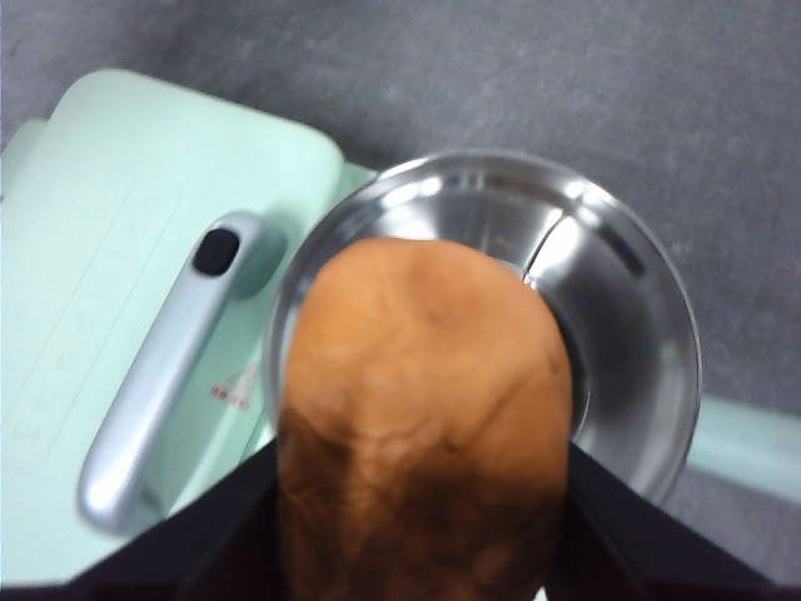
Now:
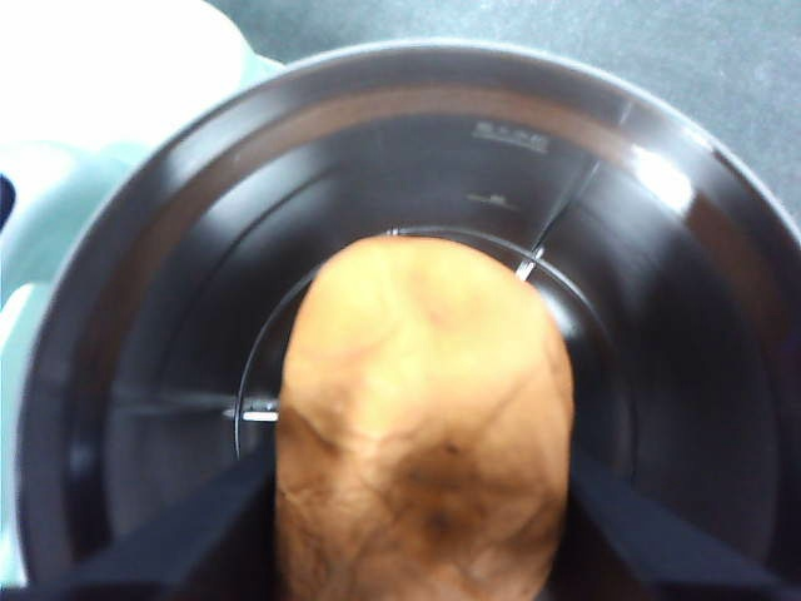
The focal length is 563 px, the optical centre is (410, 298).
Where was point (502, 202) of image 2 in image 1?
[502, 240]
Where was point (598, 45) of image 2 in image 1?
[556, 150]
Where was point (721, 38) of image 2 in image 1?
[639, 142]
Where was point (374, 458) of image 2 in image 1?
moved
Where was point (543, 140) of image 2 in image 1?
[520, 198]
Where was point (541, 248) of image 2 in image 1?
[525, 265]
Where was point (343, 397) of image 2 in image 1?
moved
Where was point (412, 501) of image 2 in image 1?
moved
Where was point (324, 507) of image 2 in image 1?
moved
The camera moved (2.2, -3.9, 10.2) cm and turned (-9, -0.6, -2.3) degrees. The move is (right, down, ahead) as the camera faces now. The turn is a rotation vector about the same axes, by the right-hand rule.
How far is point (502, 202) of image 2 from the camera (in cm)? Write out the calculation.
Match in image 1: (502, 240)
Lens distortion: small
With the camera's turn undone = (502, 240) rotated by (9, 0.6, 2.3) degrees = (515, 152)
Disparity in y = 152 - 202 = -50 px
Pixels from centre = 152 - 298 = -146 px
Depth = (focal length × move down - pixels from centre × move ahead) / disparity = (563 × (-3.9) - (-146) × 10.2) / (-50) = (-2195.7 - (-1489.2)) / (-50) = -706.5 / (-50) = 14.1 cm
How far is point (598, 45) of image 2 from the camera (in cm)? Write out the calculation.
Match in image 1: (556, 150)
Lens distortion: small
With the camera's turn undone = (556, 150) rotated by (9, 0.6, 2.3) degrees = (579, 57)
Disparity in x = 579 - 598 = -19 px
Pixels from centre = 579 - 410 = 169 px
Depth = (focal length × move right - pixels from centre × move ahead) / disparity = (563 × 2.2 - 169 × 10.2) / (-19) = (1238.6 - 1723.8) / (-19) = -485.2 / (-19) = 25.5 cm
